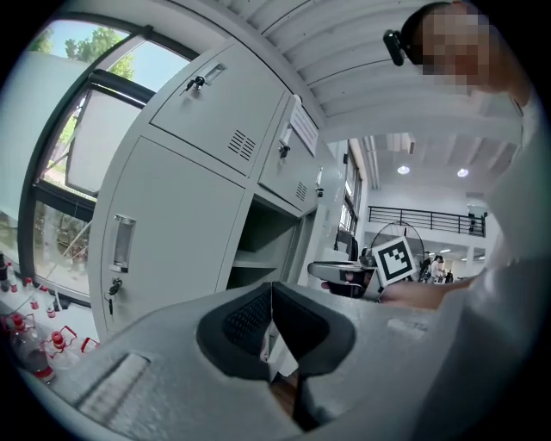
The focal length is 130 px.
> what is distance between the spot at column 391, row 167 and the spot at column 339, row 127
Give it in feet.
approximately 17.7 ft
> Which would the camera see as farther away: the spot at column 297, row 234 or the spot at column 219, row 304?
the spot at column 297, row 234
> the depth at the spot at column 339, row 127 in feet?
approximately 4.1 ft
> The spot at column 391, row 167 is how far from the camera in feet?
approximately 14.1 ft
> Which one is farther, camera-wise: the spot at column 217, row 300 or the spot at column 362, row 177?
the spot at column 362, row 177
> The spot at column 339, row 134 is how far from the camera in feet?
approximately 4.4 ft
